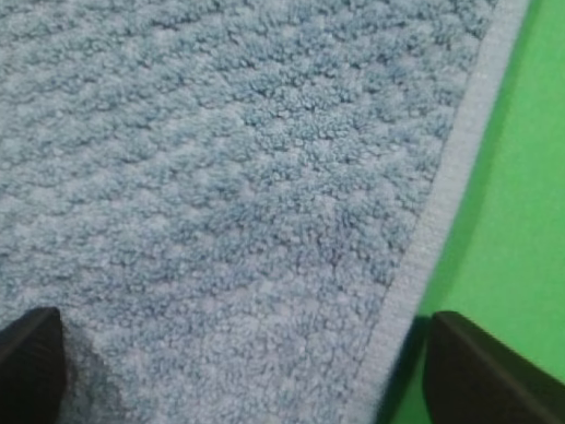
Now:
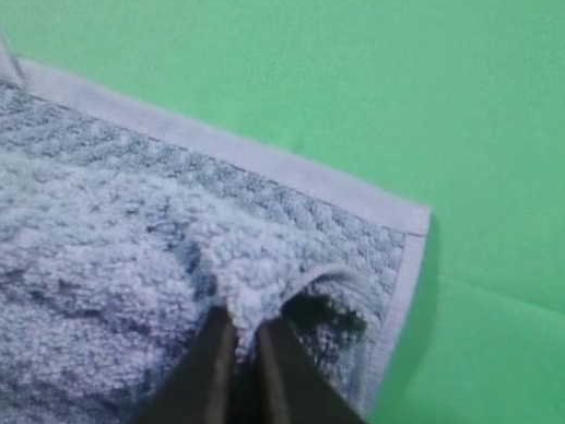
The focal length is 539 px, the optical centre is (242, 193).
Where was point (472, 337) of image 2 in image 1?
out of view
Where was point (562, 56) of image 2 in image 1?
out of view
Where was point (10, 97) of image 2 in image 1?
out of view
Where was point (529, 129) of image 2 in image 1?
out of view
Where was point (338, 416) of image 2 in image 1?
on the gripper
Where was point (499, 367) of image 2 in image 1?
out of view
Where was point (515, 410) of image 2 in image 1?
out of view
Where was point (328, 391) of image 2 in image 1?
on the gripper
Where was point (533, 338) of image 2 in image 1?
out of view
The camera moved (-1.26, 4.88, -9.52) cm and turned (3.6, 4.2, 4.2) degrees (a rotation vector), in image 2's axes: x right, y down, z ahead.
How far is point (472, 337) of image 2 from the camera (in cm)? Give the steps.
In image 1: out of view, so can't triangulate
Depth ≈ 22.2 cm
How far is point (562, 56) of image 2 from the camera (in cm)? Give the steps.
In image 1: out of view, so can't triangulate
Depth ≈ 24.2 cm
